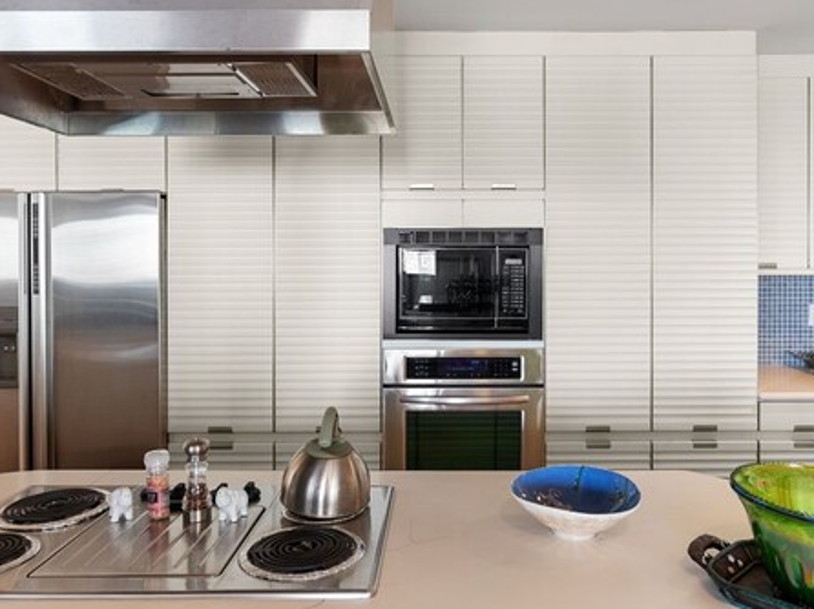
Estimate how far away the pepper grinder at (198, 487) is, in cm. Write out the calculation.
Opposite edges: (196, 437), (196, 526)
Real size ≈ 19.4 cm
Size in the image = 526 − 437 = 89 px
Focal length ≈ 630 px
Distance = focal length × real size / size in the image = 630 × 19.4 / 89 = 137.3 cm
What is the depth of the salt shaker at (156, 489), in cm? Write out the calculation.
Opposite edges: (156, 448), (156, 520)
Real size ≈ 15.6 cm
Size in the image = 520 − 448 = 72 px
Distance = focal length × real size / size in the image = 630 × 15.6 / 72 = 136.5 cm
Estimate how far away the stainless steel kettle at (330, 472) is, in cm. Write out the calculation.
Opposite edges: (328, 406), (328, 523)
Real size ≈ 24.9 cm
Size in the image = 523 − 406 = 117 px
Distance = focal length × real size / size in the image = 630 × 24.9 / 117 = 134.1 cm
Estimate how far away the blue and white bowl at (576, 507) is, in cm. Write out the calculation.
Opposite edges: (511, 493), (641, 493)
Real size ≈ 27.6 cm
Size in the image = 641 − 511 = 130 px
Distance = focal length × real size / size in the image = 630 × 27.6 / 130 = 133.8 cm
